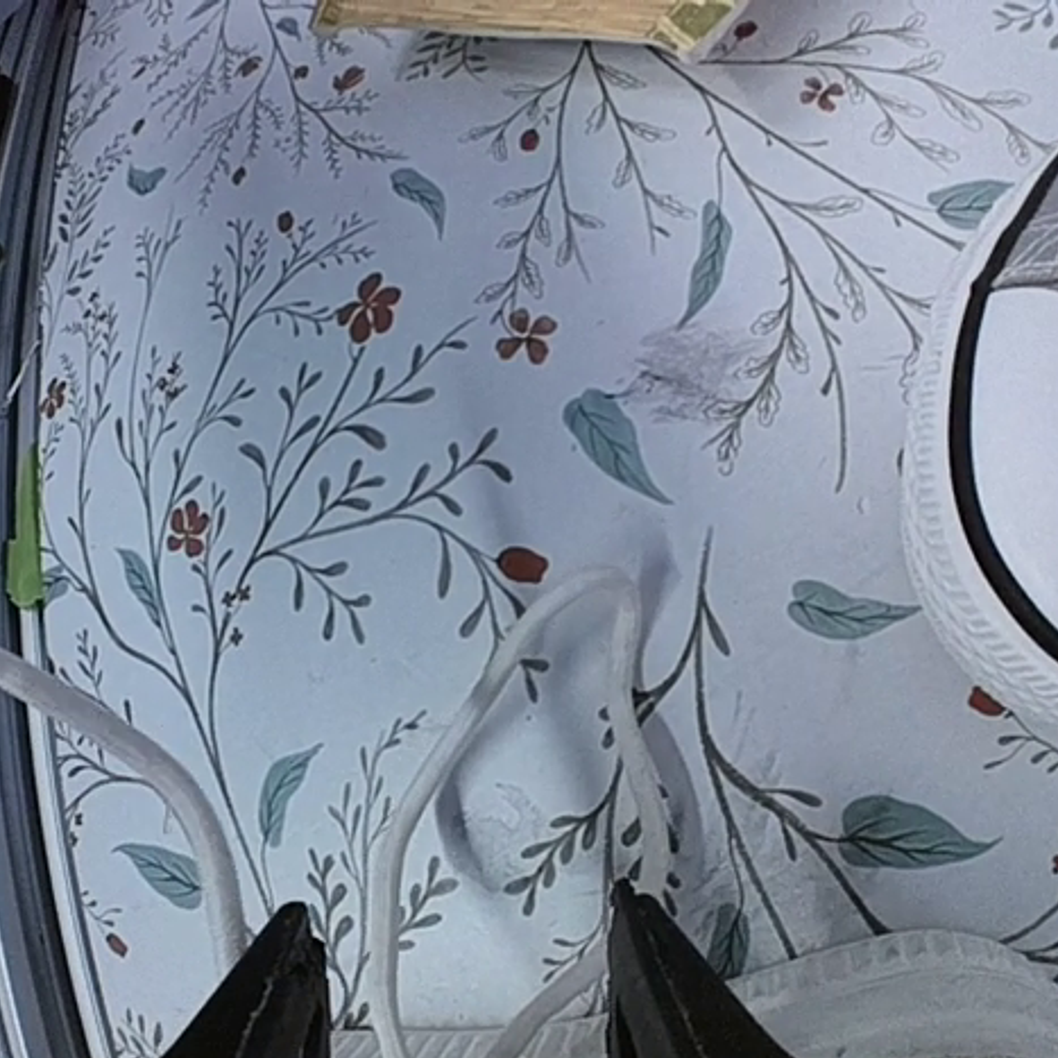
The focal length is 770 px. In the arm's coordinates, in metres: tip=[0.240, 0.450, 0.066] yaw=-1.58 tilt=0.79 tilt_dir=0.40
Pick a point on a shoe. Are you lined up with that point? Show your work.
Shoe: pixel (1038, 474)
Spot straight below the gripper: (572, 868)
Offset right in the image ≈ 0.086 m
Offset up in the image ≈ 0.058 m
Image right, in the arm's axes = (cos(yaw), sin(yaw)) = (cos(-1.58), sin(-1.58)) = (-0.009, -1.000)
Image up, in the arm's axes = (-sin(yaw), cos(yaw)) = (1.000, -0.009)
Move = offset right · image right + offset up · image up = 0.086 · (-0.009, -1.000) + 0.058 · (1.000, -0.009) = (0.057, -0.087) m
New position = tip + move = (0.240, 0.450) + (0.057, -0.087) = (0.297, 0.363) m
Distance to move = √(0.057² + (-0.087)²) = 0.104 m
Lined up (within 0.02 m)? 0.104 ≥ 0.02, so no
